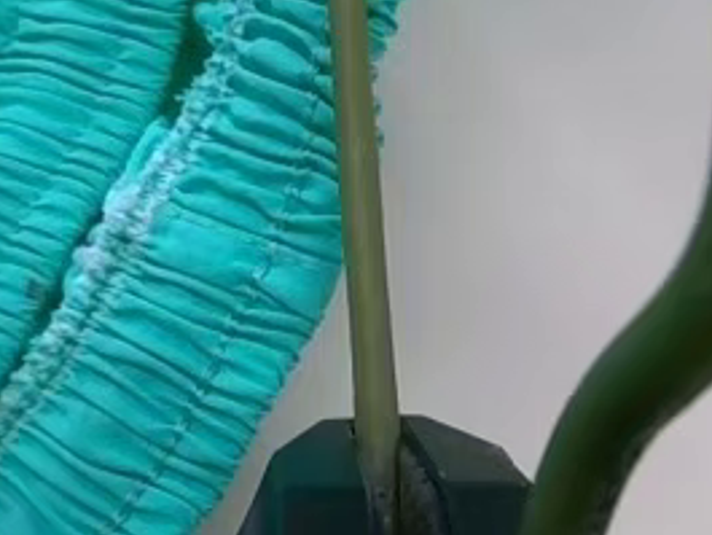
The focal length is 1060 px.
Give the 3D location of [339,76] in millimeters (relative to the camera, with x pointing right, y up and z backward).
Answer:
(-1, 15, -86)

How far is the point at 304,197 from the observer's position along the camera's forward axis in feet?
0.332

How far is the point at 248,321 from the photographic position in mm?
100

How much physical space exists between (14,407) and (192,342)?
1.8cm

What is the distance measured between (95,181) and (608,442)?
7.2 centimetres

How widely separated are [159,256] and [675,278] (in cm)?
6.0

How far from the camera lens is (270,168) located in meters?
0.102

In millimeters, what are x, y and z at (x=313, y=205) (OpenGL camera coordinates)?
(-4, 6, -101)

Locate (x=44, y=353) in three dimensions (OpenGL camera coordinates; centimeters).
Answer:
(-3.0, -0.8, -9.9)

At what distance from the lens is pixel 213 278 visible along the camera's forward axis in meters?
0.100

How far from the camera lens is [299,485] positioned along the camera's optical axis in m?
0.074

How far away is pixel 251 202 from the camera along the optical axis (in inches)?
3.99

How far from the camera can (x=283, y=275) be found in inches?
3.96

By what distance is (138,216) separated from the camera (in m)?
0.101

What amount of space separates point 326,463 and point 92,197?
45 mm

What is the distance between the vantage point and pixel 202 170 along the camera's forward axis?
10.2 centimetres
